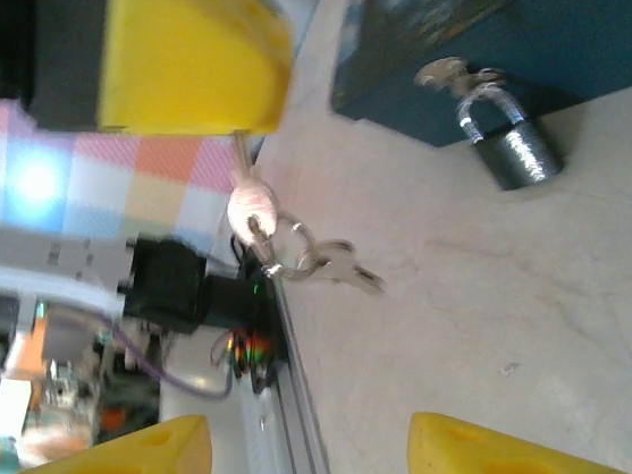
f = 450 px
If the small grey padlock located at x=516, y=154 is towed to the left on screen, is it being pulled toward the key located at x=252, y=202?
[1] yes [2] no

[1] yes

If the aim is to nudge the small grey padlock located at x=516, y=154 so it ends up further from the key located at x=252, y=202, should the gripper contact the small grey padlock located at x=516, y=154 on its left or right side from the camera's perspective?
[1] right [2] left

[2] left

